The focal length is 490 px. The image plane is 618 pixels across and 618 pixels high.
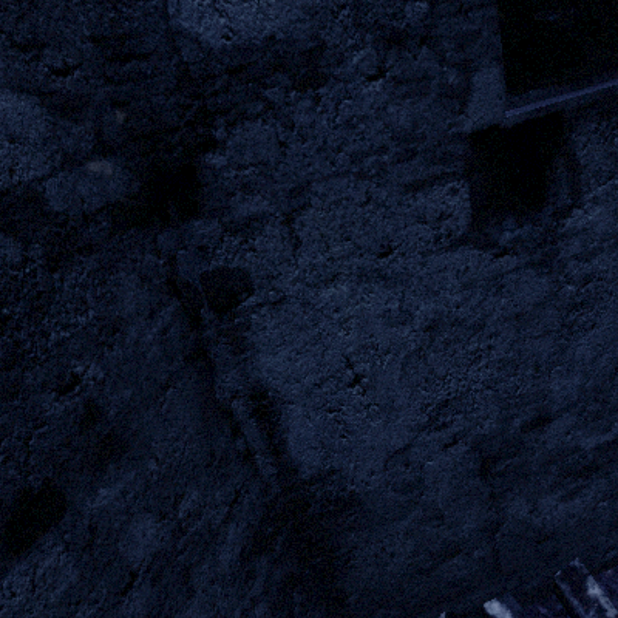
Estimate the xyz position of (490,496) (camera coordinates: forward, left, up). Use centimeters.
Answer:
(271, -100, -103)

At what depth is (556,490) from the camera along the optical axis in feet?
9.21

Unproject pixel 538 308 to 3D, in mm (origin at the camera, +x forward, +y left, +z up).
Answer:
(2451, -1141, 3)

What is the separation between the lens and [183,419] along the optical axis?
1.91 m

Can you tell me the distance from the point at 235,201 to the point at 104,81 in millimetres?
611

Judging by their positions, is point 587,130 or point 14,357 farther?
point 587,130

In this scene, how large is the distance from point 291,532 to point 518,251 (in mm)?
1760

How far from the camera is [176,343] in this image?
1.91 m

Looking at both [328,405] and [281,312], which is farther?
[328,405]

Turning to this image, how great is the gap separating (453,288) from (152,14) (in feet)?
5.42

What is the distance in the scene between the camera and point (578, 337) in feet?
8.37

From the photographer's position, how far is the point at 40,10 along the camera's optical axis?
152 cm

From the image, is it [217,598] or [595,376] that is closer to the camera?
[217,598]

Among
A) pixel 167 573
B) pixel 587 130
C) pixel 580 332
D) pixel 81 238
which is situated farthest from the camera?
pixel 580 332

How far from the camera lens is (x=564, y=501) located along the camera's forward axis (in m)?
2.84

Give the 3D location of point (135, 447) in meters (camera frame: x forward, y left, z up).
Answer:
(1.70, 0.60, -0.48)

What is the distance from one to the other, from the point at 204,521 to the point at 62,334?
961 mm

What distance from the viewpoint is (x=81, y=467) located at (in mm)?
1514

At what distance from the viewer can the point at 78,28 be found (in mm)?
1628

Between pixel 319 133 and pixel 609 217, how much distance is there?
1498mm

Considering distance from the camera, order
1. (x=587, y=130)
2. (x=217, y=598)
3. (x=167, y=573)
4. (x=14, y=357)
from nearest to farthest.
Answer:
(x=14, y=357) < (x=167, y=573) < (x=217, y=598) < (x=587, y=130)

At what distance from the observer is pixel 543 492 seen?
2785 millimetres

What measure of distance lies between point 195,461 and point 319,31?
1.73 m
